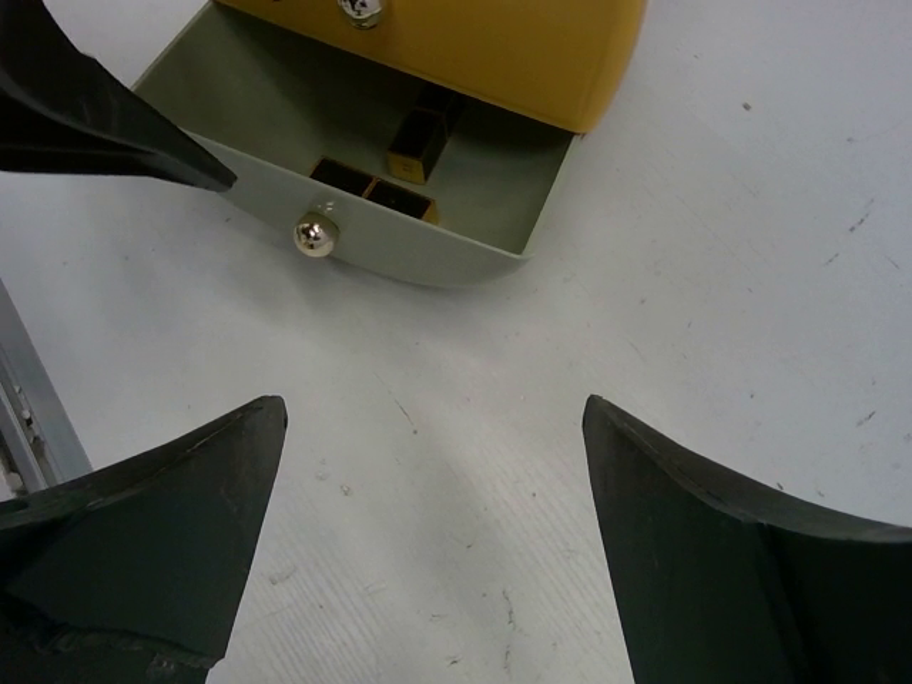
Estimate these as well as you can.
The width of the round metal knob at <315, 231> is 21 mm.
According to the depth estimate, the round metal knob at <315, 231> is 280 mm from the camera.
